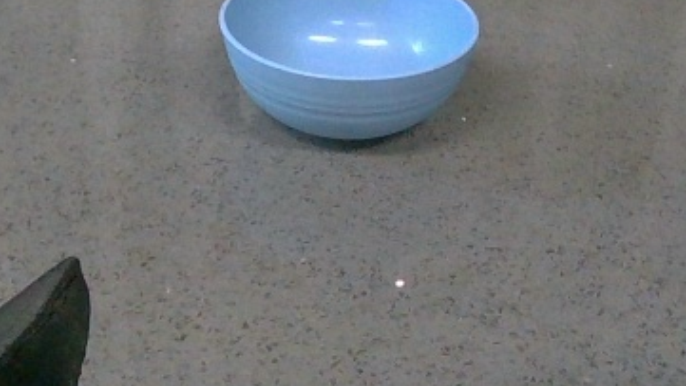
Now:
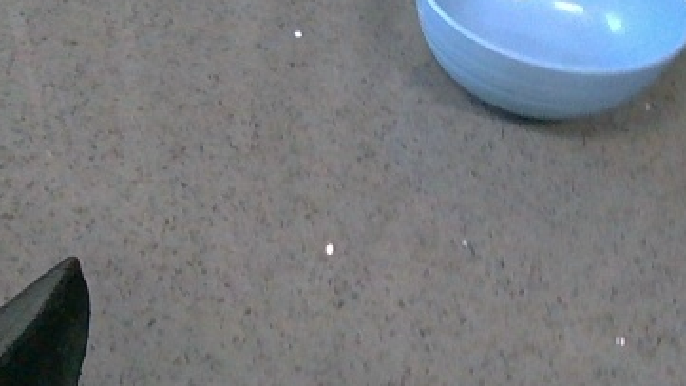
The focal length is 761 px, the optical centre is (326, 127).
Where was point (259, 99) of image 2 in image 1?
[87, 170]
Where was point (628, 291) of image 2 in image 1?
[465, 275]
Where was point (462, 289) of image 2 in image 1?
[305, 302]
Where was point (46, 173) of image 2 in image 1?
out of view
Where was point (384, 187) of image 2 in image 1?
[219, 225]
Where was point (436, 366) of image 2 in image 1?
[285, 375]
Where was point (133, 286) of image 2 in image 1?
out of view
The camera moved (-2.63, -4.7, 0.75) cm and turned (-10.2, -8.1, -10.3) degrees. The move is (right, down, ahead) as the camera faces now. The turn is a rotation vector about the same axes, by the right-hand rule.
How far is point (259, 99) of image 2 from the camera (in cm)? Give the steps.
In image 1: (87, 170)
Lens distortion: small
With the camera's turn undone = (87, 170) rotated by (10.2, 8.1, 10.3) degrees = (207, 2)
Shift in y = 2 - 99 = -97 px
Pixels from centre = 2 - 127 = -125 px
Depth = (focal length * move down - pixels from centre * move ahead) / shift = (761 * (-4.7) - (-125) * 0.75) / (-97) = (-3576.7 - (-93.75)) / (-97) = -3482.95 / (-97) = 35.9 cm
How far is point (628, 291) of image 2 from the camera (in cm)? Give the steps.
In image 1: (465, 275)
Lens distortion: small
With the camera's turn undone = (465, 275) rotated by (10.2, 8.1, 10.3) degrees = (558, 173)
Shift in y = 173 - 291 = -118 px
Pixels from centre = 173 - 127 = 46 px
Depth = (focal length * move down - pixels from centre * move ahead) / shift = (761 * (-4.7) - 46 * 0.75) / (-118) = (-3576.7 - 34.5) / (-118) = -3611.2 / (-118) = 30.6 cm
